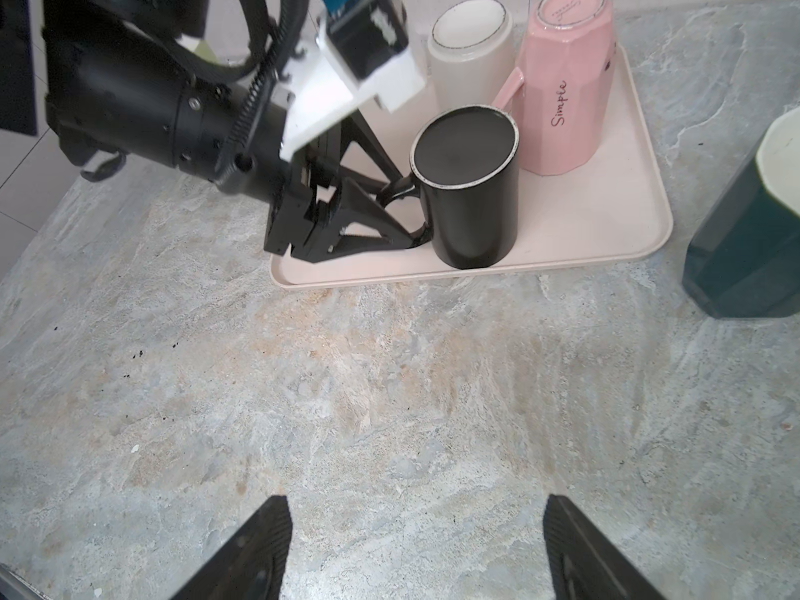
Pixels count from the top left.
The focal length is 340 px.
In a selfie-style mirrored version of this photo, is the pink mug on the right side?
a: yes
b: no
b
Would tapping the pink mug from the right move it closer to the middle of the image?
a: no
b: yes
b
